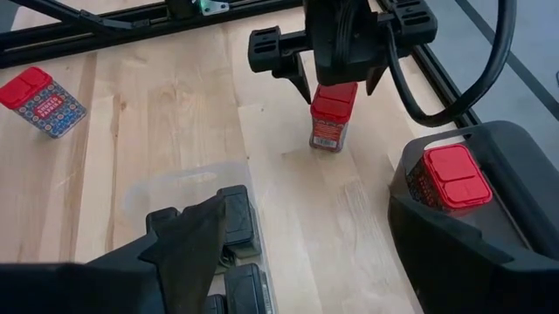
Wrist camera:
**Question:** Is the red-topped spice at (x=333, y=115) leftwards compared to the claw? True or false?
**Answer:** False

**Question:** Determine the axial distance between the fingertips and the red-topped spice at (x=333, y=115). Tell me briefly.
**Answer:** Approximately 228 millimeters.

